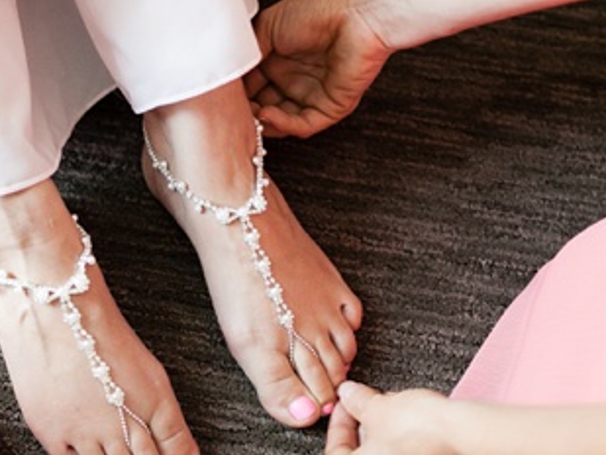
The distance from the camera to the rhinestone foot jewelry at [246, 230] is 89.9 cm.
